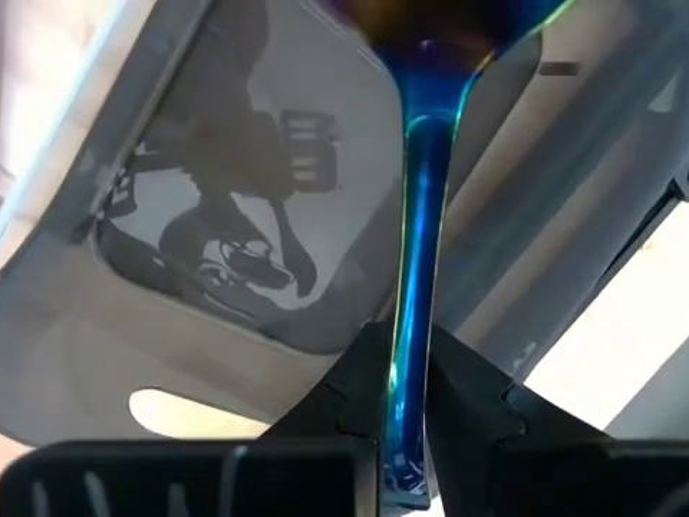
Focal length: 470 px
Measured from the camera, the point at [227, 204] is 18.5 centimeters away.
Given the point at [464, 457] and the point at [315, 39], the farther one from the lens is the point at [315, 39].
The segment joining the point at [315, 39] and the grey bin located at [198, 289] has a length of 10.7 centimeters.
